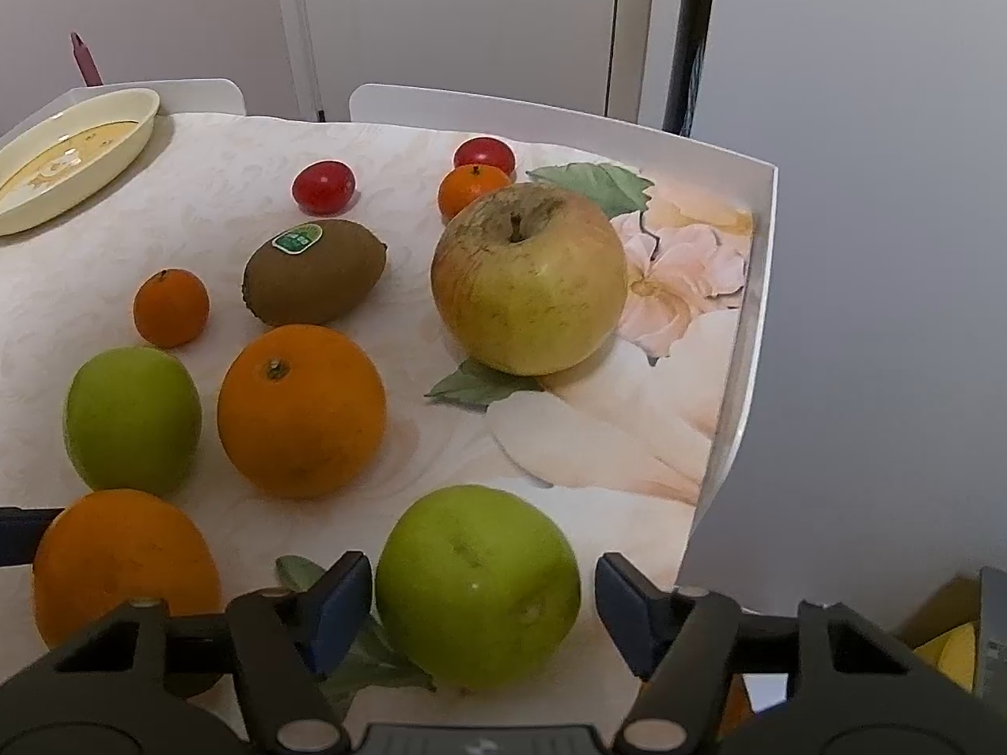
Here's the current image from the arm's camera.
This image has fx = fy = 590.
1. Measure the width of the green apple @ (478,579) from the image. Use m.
I'd put it at 0.046 m.
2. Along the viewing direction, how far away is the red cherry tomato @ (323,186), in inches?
Approximately 11.4 in.
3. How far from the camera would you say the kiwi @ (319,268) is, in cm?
I'd say 22.7 cm.
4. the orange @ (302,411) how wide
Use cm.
Approximately 5.6 cm.
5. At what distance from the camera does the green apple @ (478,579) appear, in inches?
It's 4.7 in away.
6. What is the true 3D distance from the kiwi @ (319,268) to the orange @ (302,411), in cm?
They're about 8.2 cm apart.
